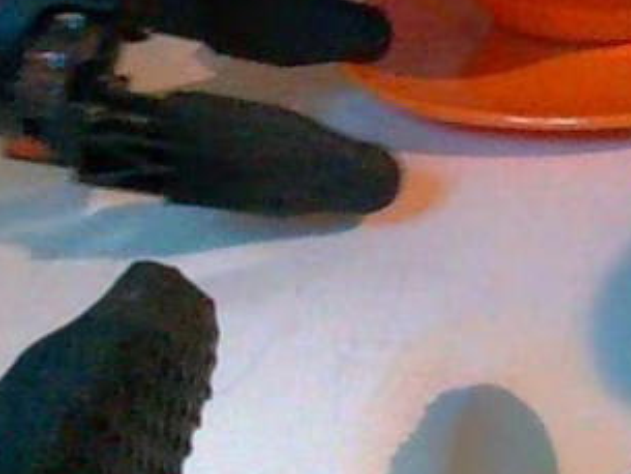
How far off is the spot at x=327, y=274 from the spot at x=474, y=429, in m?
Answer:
0.065m
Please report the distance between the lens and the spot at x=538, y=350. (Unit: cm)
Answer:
16.6cm
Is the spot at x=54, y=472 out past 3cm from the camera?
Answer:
yes
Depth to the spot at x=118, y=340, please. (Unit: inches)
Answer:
3.3in
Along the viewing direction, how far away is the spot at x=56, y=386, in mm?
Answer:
75mm
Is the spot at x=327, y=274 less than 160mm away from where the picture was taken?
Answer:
no
